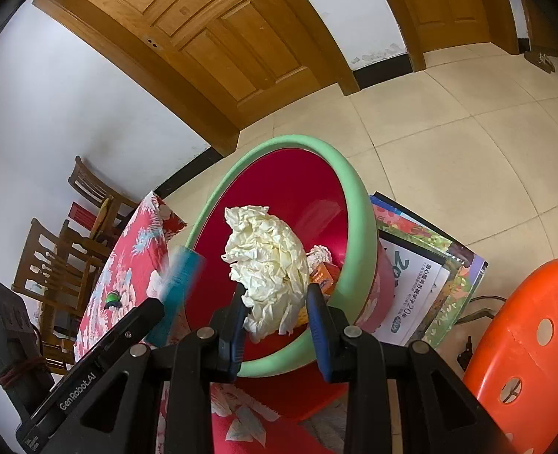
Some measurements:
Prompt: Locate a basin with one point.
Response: (357, 223)

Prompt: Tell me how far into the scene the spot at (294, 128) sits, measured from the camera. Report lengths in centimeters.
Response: 118.7

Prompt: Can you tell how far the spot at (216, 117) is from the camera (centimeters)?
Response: 135.4

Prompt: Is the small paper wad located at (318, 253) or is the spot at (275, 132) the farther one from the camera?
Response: spot at (275, 132)

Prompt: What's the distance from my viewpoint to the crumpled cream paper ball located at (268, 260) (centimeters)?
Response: 11.6

